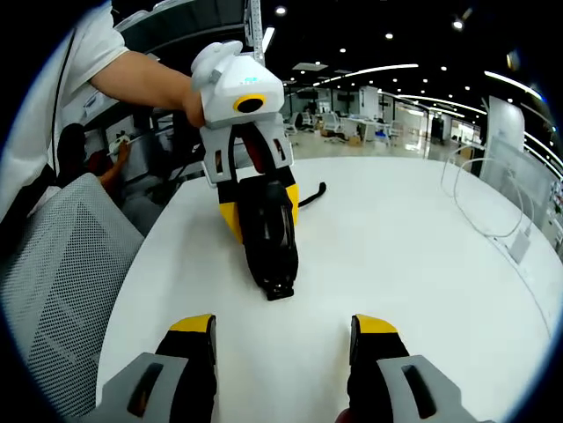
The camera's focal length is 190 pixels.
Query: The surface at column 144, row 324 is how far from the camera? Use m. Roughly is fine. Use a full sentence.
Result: The surface at column 144, row 324 lies at roughly 0.12 meters from the camera.
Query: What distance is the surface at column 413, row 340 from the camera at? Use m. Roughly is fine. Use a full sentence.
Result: The camera is separated from the surface at column 413, row 340 by 0.10 meters.
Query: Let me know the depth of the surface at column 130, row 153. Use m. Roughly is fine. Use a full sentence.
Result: The z-distance from the camera to the surface at column 130, row 153 is 0.85 meters.
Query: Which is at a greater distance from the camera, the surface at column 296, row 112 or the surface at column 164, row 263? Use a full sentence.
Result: Of the pair the surface at column 296, row 112 and the surface at column 164, row 263, the one farther out is the surface at column 296, row 112.
